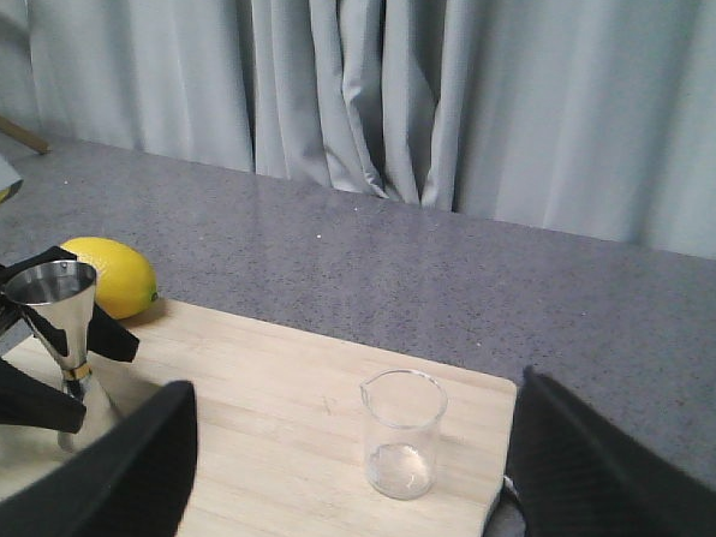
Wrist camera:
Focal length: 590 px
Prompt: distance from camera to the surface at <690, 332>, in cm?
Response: The surface at <690, 332> is at a depth of 52.9 cm.

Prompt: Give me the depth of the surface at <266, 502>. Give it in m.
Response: Looking through the camera, the surface at <266, 502> is about 0.343 m away.

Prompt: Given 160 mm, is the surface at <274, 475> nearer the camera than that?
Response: No

